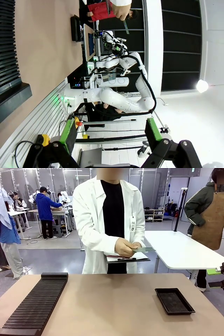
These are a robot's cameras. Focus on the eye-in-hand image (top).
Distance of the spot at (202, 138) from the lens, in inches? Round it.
110in

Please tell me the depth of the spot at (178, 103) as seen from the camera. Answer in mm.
4604mm

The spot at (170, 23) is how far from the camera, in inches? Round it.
172in

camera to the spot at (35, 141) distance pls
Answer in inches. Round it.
20in

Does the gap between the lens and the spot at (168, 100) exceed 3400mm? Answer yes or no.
Yes

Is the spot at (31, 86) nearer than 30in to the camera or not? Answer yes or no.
Yes

